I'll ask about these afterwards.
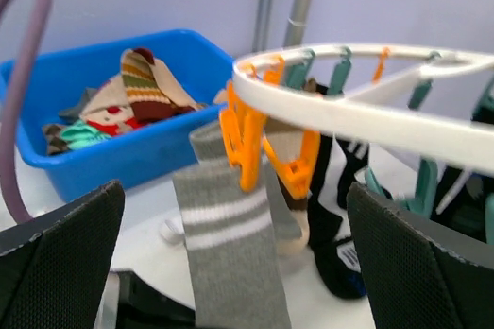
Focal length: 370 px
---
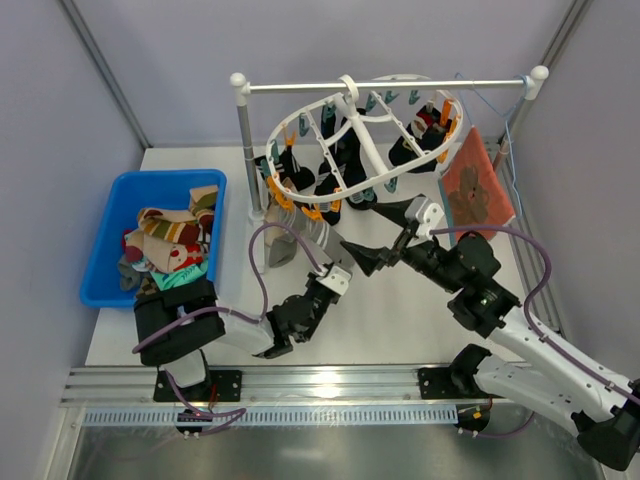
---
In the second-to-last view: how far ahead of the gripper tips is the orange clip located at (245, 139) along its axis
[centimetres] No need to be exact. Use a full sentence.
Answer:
The along-axis distance from the fingertips to the orange clip located at (245, 139) works out to 8 cm.
